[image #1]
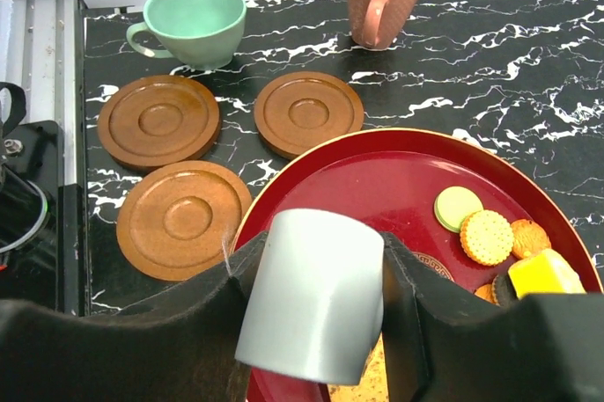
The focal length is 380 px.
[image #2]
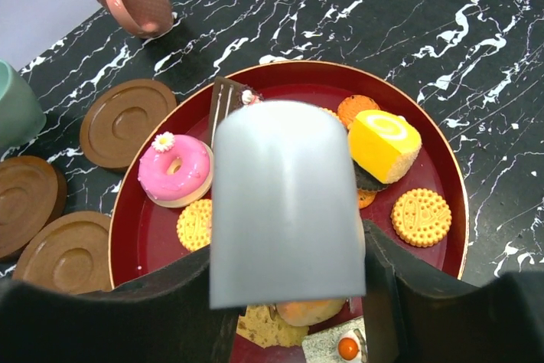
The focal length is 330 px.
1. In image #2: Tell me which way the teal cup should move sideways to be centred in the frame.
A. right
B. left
A
